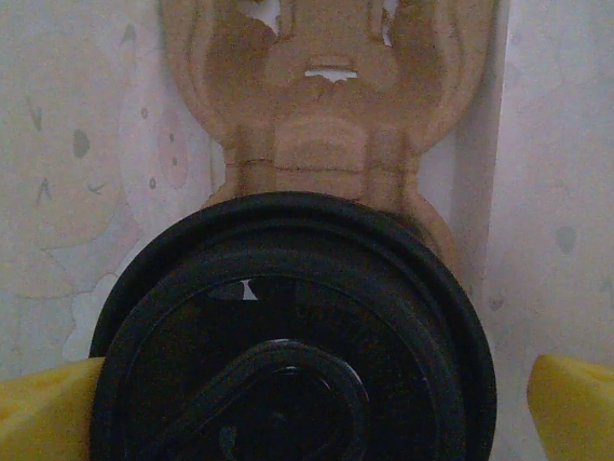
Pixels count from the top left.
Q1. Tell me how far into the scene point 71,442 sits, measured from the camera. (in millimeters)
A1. approx. 78 mm

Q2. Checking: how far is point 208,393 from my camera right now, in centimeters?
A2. approx. 8 cm

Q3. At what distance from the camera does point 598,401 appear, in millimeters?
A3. approx. 70 mm

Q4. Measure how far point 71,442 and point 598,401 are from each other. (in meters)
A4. approx. 0.09 m

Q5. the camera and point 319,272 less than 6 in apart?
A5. yes

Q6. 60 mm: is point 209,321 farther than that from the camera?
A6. yes

